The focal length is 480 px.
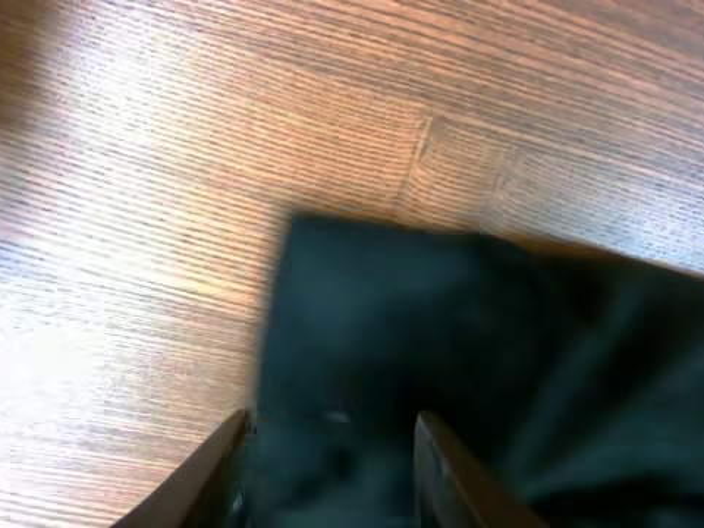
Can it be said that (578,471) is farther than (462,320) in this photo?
Yes

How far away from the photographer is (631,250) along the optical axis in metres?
0.21

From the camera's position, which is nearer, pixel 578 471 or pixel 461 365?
pixel 461 365

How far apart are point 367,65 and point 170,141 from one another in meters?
0.08

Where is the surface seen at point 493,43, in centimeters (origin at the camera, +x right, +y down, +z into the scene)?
(5.2, -8.1, 17.6)

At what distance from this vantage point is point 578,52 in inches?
7.08

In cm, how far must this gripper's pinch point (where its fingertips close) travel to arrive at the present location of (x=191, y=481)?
3.6

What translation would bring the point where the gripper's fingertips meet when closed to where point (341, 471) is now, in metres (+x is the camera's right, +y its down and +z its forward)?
(-0.002, 0.067, 0.136)

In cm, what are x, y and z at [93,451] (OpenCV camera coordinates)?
(-12.1, 8.7, 21.7)

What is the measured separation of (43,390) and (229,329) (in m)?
0.09

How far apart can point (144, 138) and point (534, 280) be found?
16.9 centimetres

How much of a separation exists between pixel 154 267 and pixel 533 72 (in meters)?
0.17

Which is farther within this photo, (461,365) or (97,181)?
(461,365)

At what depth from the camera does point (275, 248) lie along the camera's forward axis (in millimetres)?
194

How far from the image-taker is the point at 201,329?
20.2cm

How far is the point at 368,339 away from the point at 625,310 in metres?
0.12

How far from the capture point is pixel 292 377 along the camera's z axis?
0.21 m

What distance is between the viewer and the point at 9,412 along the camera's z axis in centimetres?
20.6

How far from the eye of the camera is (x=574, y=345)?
8.65 inches

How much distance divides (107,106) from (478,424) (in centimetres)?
21.0

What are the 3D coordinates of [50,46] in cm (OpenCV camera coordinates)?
(-10.5, -7.6, 16.1)

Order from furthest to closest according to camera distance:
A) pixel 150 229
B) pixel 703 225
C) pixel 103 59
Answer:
pixel 703 225
pixel 150 229
pixel 103 59

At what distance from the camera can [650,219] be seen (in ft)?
0.68

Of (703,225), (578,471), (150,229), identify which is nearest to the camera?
(150,229)

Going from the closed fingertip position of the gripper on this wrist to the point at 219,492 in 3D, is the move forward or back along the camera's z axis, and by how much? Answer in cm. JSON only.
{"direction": "back", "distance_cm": 2.7}

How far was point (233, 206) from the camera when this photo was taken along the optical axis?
186 millimetres

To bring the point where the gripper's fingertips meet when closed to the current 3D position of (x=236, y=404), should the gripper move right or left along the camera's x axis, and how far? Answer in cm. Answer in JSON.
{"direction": "left", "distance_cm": 4.9}
